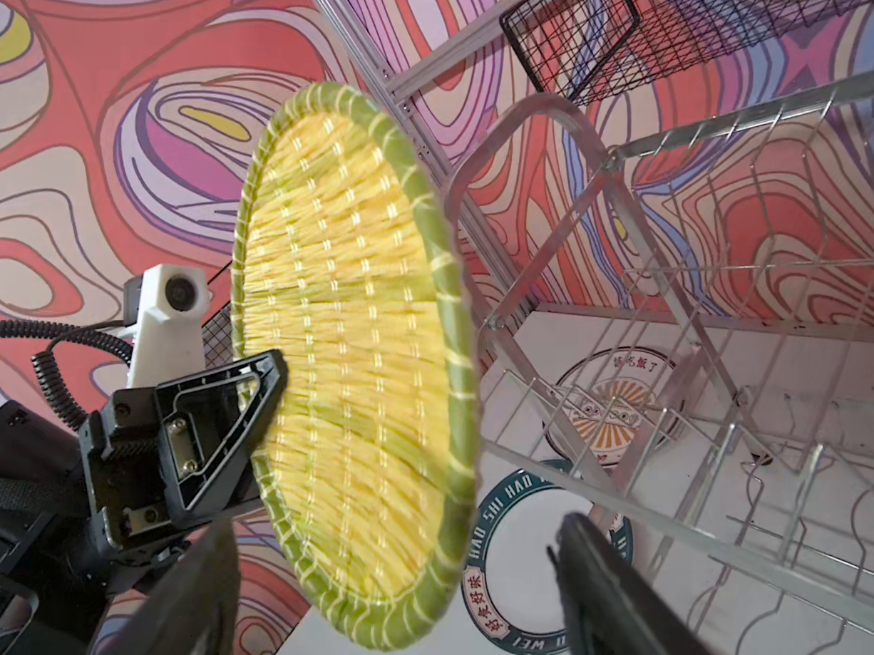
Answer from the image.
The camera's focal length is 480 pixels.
Quick sanity check: is the yellow woven plate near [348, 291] closer than 200 mm to the end effector tips? Write 1 for yes and 0 for no.

1

